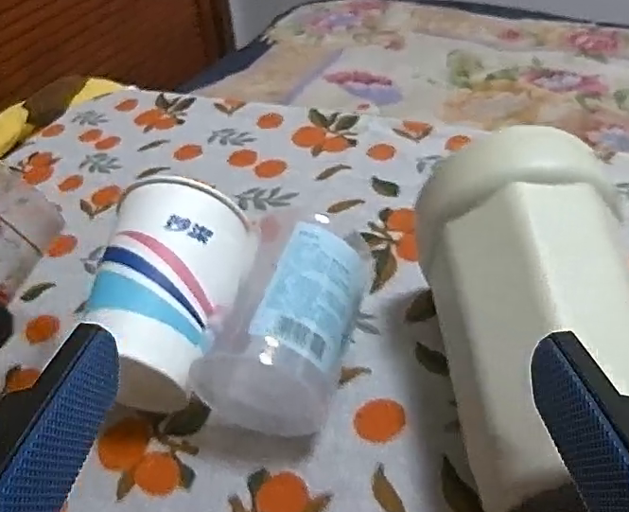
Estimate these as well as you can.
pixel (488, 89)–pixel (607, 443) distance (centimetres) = 99
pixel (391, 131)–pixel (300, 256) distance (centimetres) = 20
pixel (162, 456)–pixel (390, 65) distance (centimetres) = 97
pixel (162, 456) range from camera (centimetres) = 22
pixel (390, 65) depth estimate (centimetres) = 106
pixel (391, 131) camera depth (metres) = 0.39
